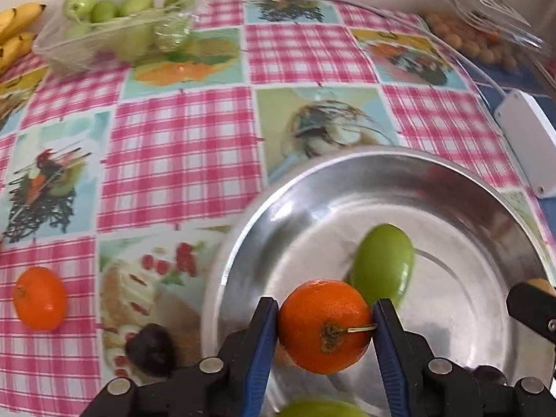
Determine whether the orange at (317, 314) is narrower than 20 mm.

no

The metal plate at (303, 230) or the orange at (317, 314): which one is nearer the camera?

the orange

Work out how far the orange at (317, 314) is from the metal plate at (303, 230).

3.9 in

